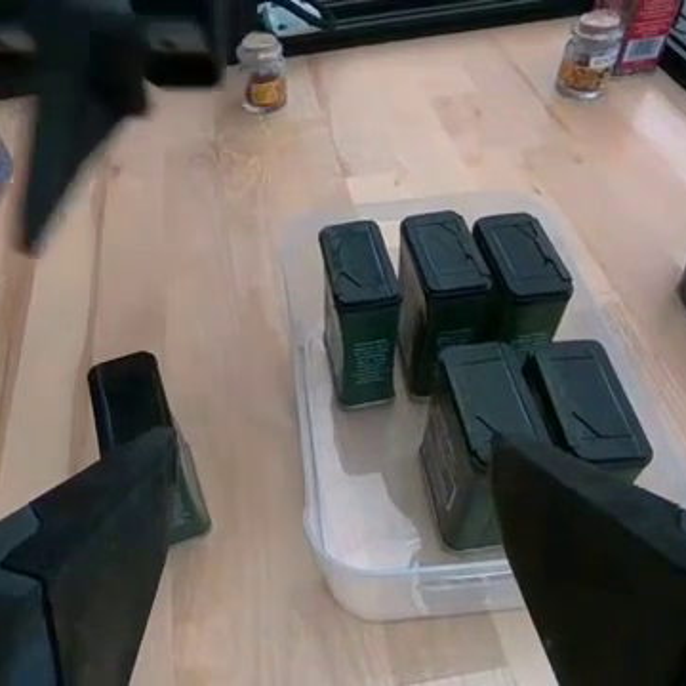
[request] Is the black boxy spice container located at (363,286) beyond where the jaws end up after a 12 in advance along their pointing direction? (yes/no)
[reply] No.
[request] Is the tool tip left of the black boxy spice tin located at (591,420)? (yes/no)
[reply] Yes.
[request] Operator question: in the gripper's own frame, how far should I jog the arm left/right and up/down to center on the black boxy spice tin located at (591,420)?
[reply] 108 mm right, 51 mm down.
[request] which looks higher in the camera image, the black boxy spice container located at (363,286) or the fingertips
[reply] The black boxy spice container located at (363,286).
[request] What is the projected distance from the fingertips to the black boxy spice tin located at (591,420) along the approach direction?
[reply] 109 mm.
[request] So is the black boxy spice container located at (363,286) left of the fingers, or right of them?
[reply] Right.
